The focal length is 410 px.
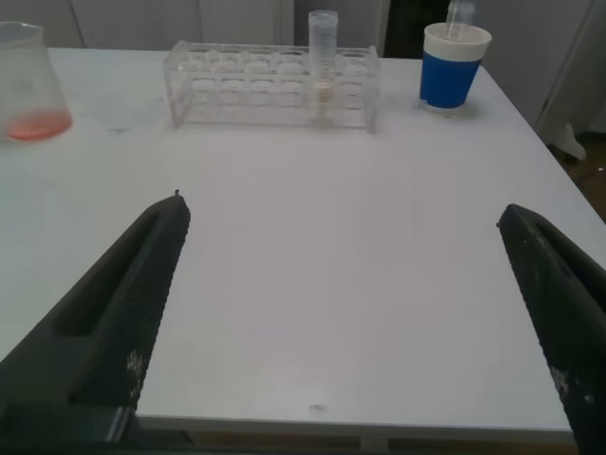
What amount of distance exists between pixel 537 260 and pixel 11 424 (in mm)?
109

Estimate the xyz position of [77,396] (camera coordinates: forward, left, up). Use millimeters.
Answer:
(64, 35, -26)

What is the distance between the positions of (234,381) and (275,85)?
1.056 feet

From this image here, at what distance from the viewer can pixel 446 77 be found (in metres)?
0.491

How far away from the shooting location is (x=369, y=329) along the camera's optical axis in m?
0.281

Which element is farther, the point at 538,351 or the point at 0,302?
the point at 0,302

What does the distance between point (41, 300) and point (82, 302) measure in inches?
10.36

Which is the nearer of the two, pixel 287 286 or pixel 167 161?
pixel 287 286

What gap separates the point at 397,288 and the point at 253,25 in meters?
1.030

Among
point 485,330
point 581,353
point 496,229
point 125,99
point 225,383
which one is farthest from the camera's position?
point 125,99

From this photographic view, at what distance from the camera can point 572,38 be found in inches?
53.80

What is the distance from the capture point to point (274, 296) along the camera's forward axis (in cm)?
30.1

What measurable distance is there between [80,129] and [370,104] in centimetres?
33.6

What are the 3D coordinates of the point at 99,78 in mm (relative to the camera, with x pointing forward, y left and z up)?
(585, 289, 210)

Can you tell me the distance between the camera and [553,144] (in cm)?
170.8

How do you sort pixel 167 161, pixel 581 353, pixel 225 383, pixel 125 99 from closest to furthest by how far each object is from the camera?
pixel 581 353 → pixel 225 383 → pixel 167 161 → pixel 125 99

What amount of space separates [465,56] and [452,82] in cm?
3.4

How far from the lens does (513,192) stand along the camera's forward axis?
1.298 ft

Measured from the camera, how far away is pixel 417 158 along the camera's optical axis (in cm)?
43.9

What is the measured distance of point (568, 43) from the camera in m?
1.379

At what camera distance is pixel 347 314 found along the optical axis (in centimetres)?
28.9

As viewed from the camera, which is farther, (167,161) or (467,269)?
(167,161)

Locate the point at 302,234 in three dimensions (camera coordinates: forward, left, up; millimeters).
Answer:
(349, 0, -6)
